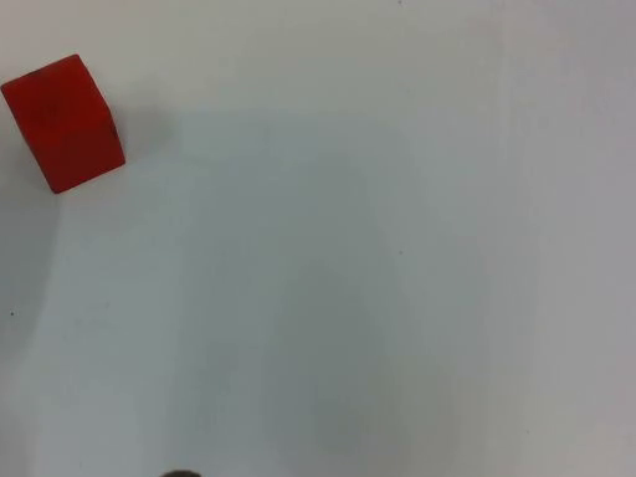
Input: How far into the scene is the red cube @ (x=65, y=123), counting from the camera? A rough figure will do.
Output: It's roughly 42 centimeters from the lens.
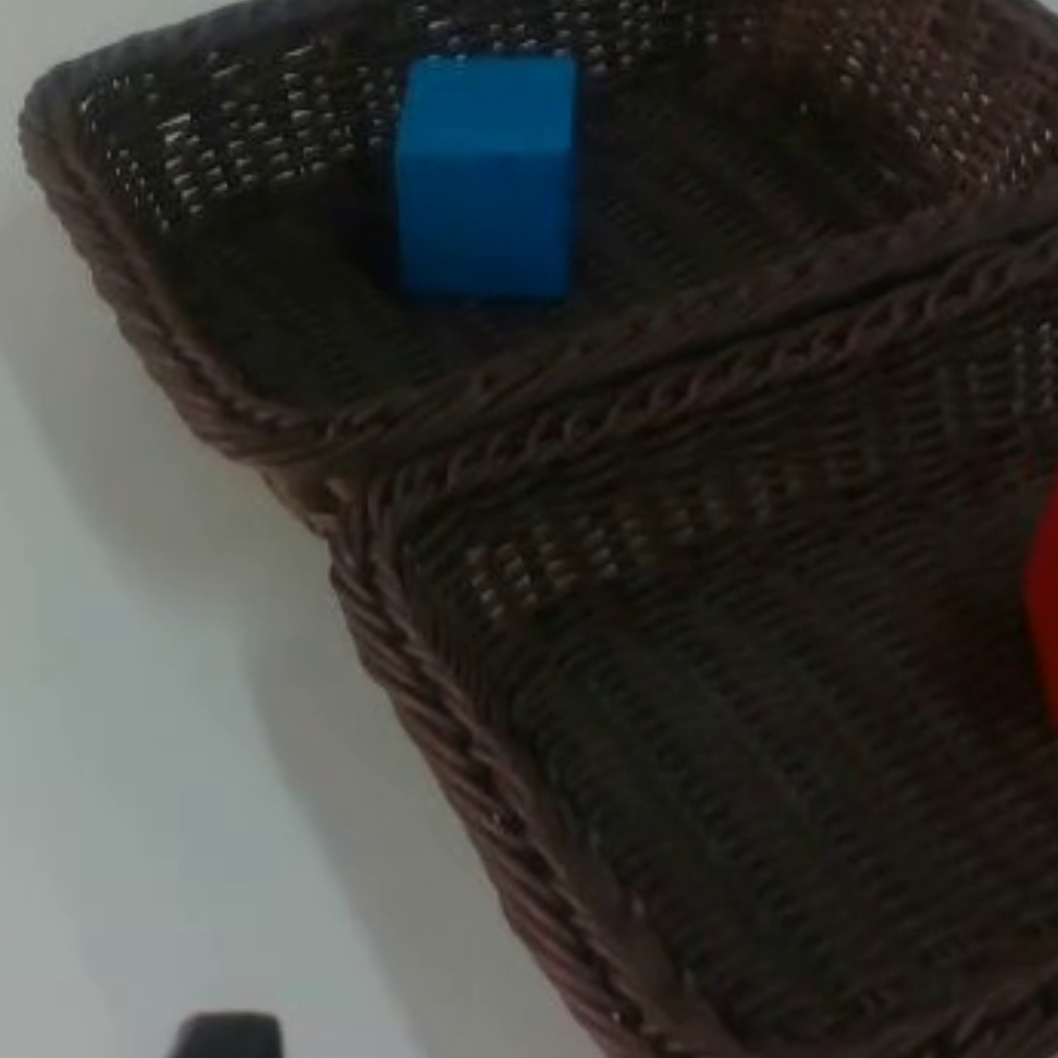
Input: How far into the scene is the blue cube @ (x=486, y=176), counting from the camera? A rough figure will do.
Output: It's roughly 53 centimeters from the lens.
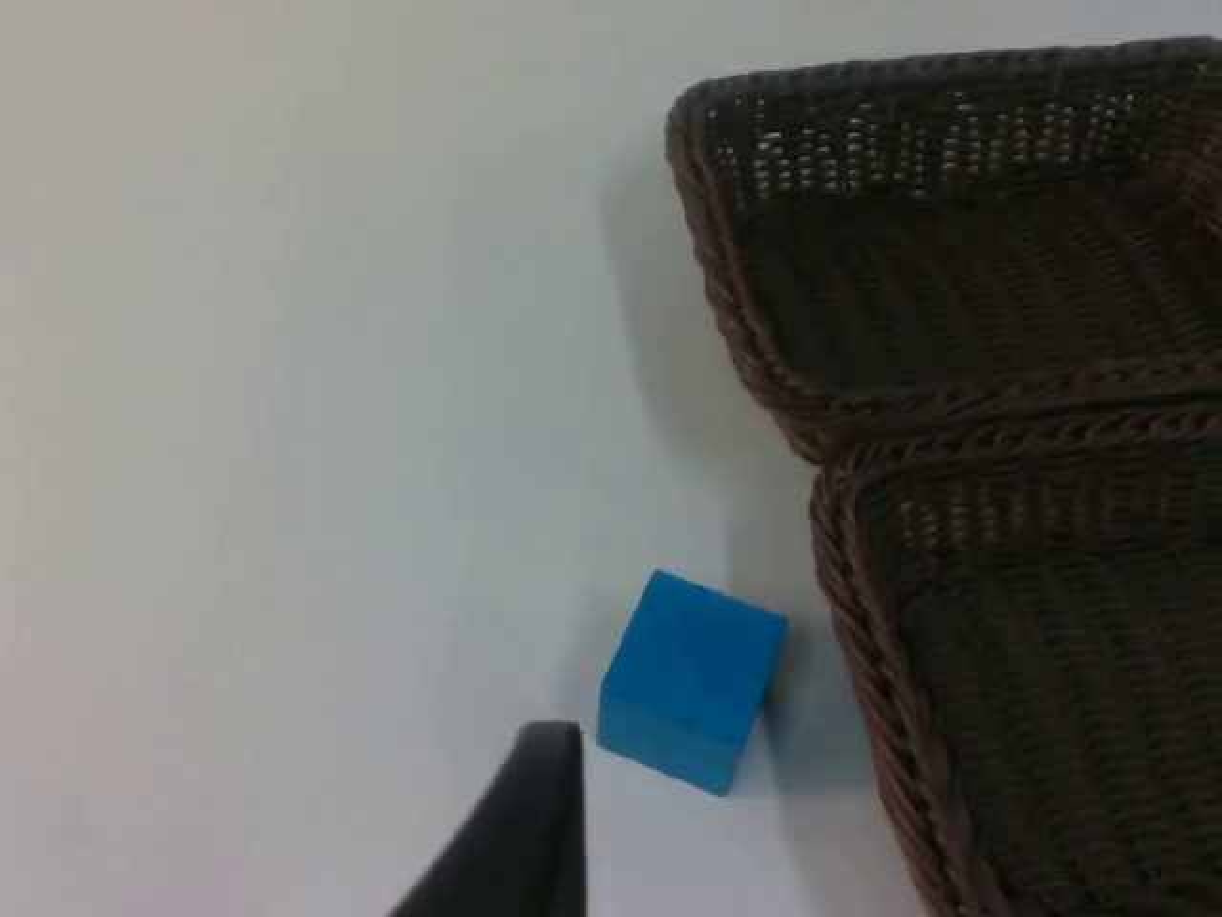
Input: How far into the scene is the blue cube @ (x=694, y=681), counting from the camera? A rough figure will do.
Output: It's roughly 38 centimeters from the lens.
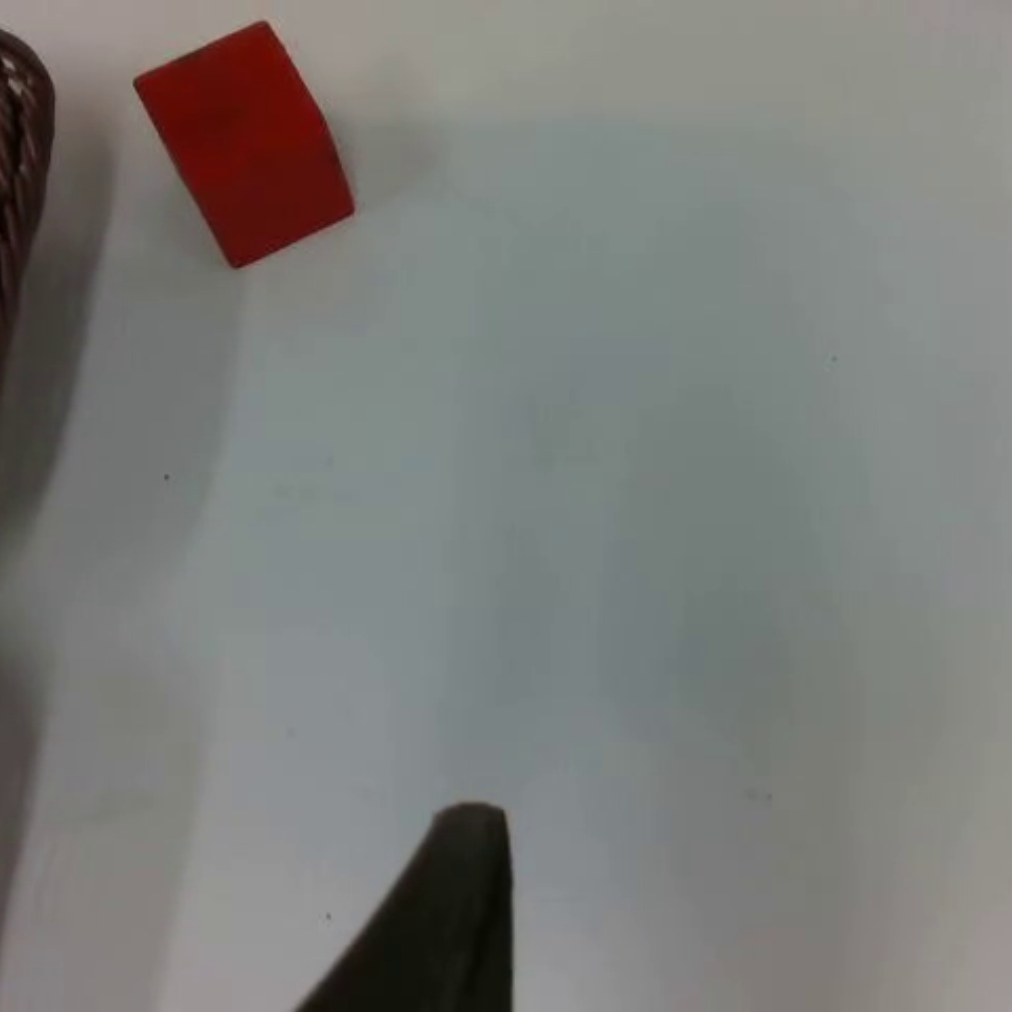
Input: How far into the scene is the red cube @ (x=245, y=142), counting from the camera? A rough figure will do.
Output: It's roughly 41 centimeters from the lens.
